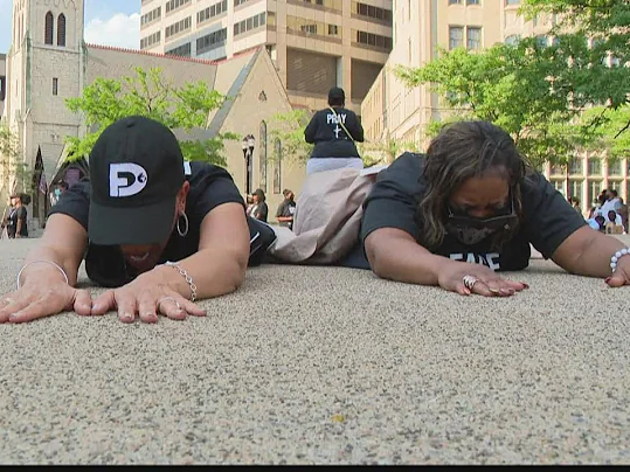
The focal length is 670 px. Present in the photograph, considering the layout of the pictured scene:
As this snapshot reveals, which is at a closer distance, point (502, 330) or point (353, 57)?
point (502, 330)

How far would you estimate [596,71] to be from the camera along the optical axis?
13.4 meters

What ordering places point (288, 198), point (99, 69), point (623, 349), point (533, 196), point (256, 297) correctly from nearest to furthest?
point (623, 349)
point (256, 297)
point (533, 196)
point (288, 198)
point (99, 69)

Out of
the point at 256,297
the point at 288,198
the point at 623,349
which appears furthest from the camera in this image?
the point at 288,198

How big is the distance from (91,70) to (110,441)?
48618 mm

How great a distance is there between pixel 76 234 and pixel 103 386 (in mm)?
1438

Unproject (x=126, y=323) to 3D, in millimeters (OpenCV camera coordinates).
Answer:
(-594, 275, 2097)

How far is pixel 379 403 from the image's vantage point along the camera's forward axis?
52.4 inches

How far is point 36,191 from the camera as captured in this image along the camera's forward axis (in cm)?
4821

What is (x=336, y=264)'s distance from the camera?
4352 mm

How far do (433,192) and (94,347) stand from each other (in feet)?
6.00

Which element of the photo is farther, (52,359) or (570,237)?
(570,237)

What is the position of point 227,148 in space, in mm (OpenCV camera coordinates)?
(-5604, -5561, 42688)

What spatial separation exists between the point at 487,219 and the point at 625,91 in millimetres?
11064

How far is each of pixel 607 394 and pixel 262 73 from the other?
149 feet

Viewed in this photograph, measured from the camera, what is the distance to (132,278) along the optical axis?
2.96 m

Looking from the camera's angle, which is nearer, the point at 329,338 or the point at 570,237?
the point at 329,338

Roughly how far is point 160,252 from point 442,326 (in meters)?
1.19

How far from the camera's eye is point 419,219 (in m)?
3.27

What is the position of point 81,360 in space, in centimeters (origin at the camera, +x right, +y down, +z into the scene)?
(-58, 31, 166)

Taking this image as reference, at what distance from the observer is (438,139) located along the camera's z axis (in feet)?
10.6

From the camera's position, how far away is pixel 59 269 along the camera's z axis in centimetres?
245

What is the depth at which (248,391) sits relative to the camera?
1.41 m
